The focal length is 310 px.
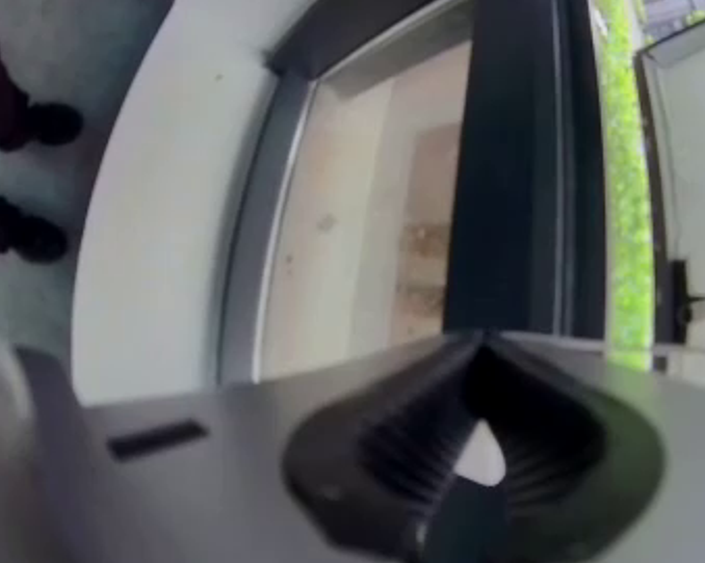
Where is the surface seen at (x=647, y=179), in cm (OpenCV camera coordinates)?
(39.1, -11.8, 28.0)

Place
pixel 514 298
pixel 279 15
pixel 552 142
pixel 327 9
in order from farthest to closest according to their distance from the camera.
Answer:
pixel 279 15 → pixel 327 9 → pixel 514 298 → pixel 552 142

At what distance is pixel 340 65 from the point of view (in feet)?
1.98

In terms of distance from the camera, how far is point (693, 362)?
0.24 meters

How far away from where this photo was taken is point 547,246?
5.04 inches

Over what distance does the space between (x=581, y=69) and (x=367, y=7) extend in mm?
457

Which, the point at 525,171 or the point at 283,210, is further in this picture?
the point at 283,210

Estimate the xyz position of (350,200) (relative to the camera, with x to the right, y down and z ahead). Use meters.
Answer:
(-0.012, -0.207, 0.826)

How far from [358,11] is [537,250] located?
0.54 meters

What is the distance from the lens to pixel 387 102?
2.352 ft

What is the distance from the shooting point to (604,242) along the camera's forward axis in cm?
12.1

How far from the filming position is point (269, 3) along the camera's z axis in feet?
1.61

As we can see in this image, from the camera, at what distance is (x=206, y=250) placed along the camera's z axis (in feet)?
2.37

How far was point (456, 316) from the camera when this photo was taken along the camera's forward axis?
19.3 centimetres

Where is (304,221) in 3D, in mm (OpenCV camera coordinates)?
(-119, -141, 791)

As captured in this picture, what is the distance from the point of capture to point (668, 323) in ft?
0.86

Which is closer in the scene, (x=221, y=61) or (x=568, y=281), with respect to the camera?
(x=568, y=281)

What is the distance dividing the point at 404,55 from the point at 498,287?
0.58m

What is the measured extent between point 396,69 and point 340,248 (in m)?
0.46

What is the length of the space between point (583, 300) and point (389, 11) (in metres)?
0.54

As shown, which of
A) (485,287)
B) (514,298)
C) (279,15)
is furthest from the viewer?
(279,15)

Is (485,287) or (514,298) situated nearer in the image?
(514,298)

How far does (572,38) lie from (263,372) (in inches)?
32.20
